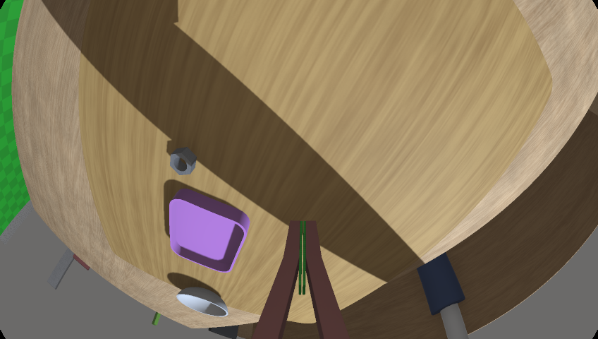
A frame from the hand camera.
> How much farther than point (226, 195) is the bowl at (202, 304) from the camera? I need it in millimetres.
around 133 millimeters
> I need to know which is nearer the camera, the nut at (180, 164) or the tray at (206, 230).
the nut
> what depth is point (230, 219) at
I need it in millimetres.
around 169 millimeters
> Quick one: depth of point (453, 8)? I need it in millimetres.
around 85 millimeters
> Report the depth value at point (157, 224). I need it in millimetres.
around 204 millimeters
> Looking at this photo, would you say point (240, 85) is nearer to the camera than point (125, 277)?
yes
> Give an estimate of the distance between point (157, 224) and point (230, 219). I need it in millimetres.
around 117 millimeters
